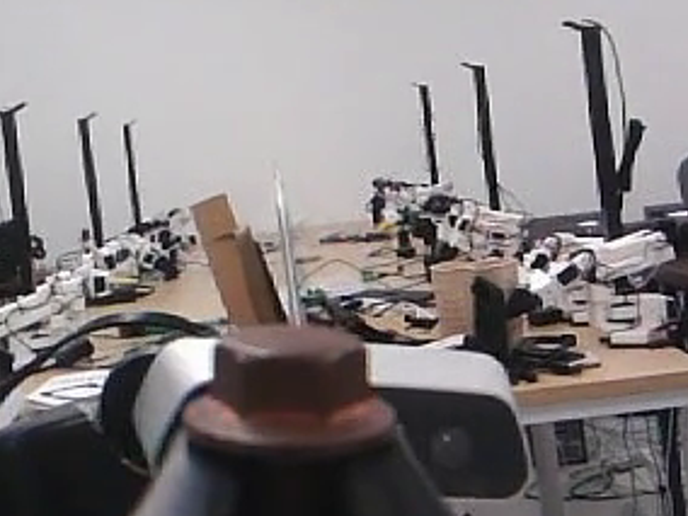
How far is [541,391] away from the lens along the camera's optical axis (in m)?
1.827

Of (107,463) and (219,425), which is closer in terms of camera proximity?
(219,425)

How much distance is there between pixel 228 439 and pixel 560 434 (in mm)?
3527

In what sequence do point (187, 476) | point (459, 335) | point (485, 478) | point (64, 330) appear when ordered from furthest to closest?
1. point (64, 330)
2. point (459, 335)
3. point (485, 478)
4. point (187, 476)

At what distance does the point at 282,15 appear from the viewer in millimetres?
4980

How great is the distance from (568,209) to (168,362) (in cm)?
485.2

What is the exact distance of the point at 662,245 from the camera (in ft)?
6.869

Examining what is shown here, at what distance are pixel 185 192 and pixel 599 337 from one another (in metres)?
3.176

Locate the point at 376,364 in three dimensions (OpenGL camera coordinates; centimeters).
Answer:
(0.6, -2.0, -22.5)

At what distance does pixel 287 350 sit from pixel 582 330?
2124 mm

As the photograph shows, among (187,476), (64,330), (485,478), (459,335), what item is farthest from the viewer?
(64,330)

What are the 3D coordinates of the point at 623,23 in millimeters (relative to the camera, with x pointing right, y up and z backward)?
(1149, 969, -4903)

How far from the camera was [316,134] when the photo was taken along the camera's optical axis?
5006mm

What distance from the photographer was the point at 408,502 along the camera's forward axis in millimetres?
101

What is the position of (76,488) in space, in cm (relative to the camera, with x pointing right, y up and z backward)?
(-5.6, -4.8, -25.0)

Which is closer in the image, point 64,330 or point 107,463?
point 107,463

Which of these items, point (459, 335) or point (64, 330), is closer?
point (459, 335)

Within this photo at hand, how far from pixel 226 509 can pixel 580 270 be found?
2052 mm

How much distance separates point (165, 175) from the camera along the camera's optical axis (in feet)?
16.588

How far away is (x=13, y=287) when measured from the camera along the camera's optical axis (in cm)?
313.3

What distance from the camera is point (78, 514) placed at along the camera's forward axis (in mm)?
248

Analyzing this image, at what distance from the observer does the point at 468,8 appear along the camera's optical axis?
16.199ft

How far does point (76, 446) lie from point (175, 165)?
15.954ft
